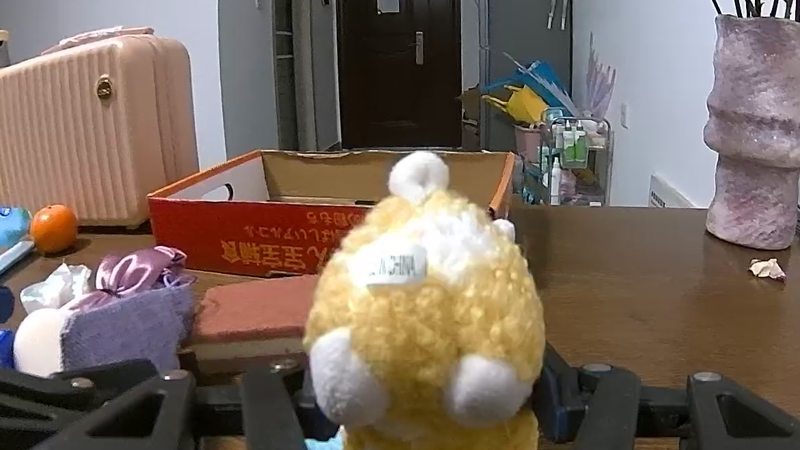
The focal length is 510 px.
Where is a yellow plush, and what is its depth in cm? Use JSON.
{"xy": [426, 336], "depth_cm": 9.1}
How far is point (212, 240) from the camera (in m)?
0.428
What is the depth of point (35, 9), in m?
2.486
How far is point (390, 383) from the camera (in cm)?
9.1
